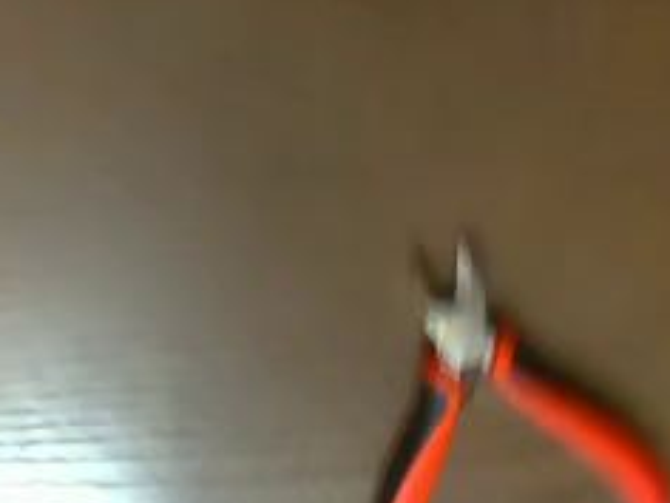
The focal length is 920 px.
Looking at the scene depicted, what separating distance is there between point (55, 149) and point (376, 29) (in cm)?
8.9

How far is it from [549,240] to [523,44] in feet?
0.170

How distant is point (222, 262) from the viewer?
0.823 feet

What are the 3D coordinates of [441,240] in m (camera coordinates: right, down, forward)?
(0.027, -0.003, 0.255)

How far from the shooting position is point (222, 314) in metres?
0.254

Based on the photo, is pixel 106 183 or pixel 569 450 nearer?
pixel 106 183

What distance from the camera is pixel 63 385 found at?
0.831 ft

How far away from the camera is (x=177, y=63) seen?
0.240m

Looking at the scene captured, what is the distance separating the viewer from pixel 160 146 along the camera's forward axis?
0.798 ft

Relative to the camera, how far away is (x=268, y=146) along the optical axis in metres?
0.246

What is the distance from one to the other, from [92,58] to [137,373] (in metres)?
0.087

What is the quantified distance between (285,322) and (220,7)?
0.086 metres

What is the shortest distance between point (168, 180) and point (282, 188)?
3.0cm

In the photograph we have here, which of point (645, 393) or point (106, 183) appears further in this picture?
point (645, 393)

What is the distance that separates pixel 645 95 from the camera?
9.94 inches

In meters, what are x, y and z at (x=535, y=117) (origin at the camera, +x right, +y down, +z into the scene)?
(0.050, -0.034, 0.251)

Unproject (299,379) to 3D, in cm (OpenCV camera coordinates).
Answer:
(-1.1, 3.6, 25.9)

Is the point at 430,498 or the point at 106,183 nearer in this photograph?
the point at 106,183

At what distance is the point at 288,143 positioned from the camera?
246mm

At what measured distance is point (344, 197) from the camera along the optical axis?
0.250 meters

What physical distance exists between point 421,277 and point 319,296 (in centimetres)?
2.8
